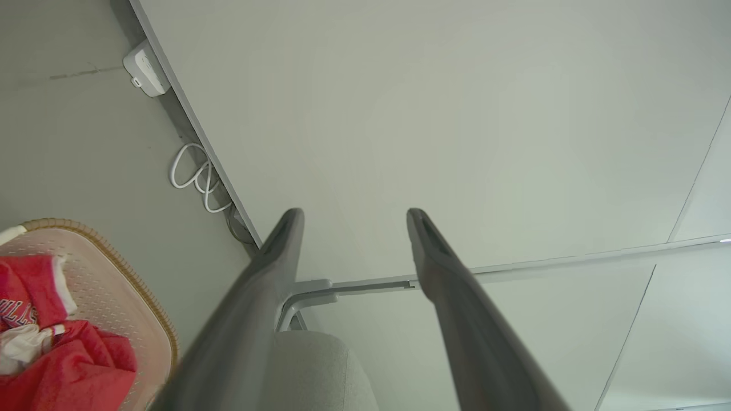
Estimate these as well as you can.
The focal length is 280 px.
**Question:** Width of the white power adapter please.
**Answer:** Approximately 2.4 inches

